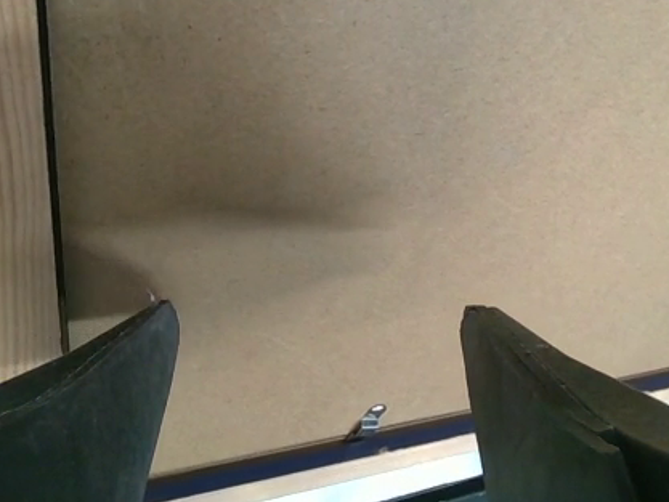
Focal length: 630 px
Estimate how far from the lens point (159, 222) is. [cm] It's about 14.9 cm away.
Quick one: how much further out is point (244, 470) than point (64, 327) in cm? 7.0 cm farther.
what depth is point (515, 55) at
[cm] Close to 15.4 cm.
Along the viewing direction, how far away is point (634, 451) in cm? The camera is 6.7 cm from point (634, 451).
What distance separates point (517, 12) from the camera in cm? The camera is 14.6 cm from point (517, 12).
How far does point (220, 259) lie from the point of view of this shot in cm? The depth is 16.2 cm.
